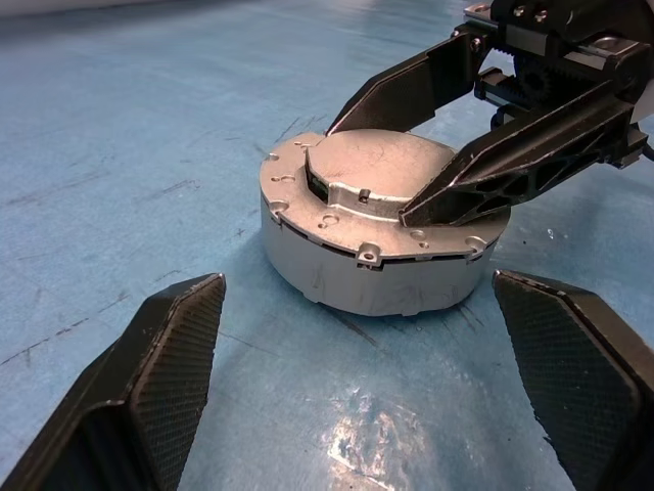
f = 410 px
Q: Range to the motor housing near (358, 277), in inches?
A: about 4.9 inches
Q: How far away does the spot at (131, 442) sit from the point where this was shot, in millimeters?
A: about 62 millimeters
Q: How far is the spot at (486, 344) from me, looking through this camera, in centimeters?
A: about 14.0 centimeters
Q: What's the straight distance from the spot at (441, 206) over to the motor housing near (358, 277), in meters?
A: about 0.034 meters
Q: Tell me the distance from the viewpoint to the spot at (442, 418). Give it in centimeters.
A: about 11.8 centimeters
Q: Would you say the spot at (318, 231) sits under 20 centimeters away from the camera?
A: yes
